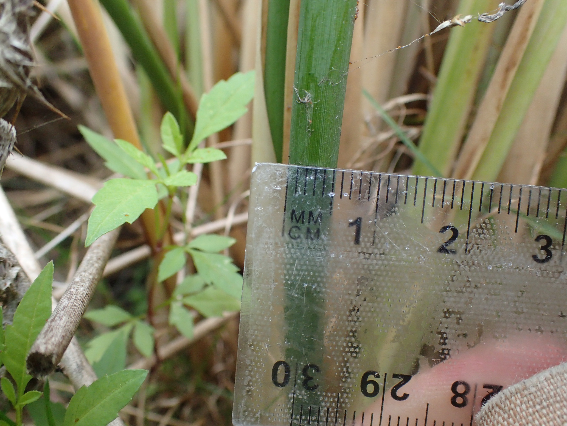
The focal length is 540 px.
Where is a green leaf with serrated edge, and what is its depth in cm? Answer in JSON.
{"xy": [222, 106], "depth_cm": 7.4}
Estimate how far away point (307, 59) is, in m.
0.062
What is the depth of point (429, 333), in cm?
7.0
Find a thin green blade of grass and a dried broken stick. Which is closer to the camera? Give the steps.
Thin green blade of grass: at (403, 136), depth ≈ 8.4 cm
Dried broken stick: at (70, 309), depth ≈ 5.9 cm
Depths: 5.9 < 8.4
Closer: dried broken stick
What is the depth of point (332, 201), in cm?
6.8
